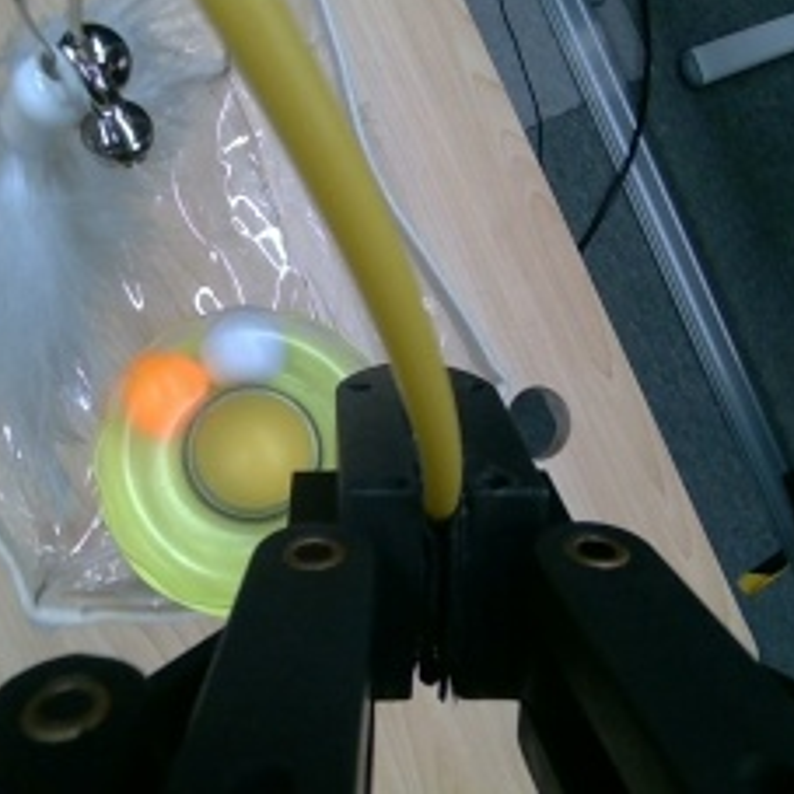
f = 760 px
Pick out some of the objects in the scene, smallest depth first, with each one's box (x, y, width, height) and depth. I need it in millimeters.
silver bell: [59, 21, 74, 80], 428 mm
white ball: [0, 56, 91, 91], 430 mm
silver bell: [80, 98, 74, 66], 442 mm

